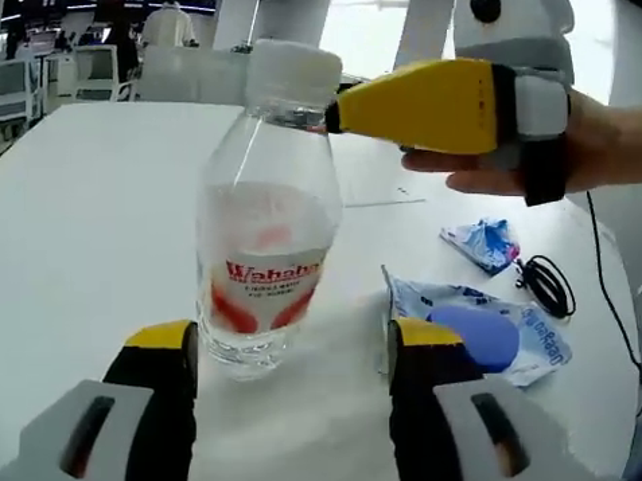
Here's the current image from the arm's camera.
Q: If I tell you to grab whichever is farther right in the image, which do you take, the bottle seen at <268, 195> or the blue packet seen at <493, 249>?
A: the blue packet
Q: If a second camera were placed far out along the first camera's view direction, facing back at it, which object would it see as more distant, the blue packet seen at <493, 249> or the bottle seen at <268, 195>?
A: the bottle
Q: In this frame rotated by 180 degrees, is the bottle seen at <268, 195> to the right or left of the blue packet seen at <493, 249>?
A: right
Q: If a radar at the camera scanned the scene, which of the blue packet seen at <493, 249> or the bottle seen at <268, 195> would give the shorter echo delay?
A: the bottle
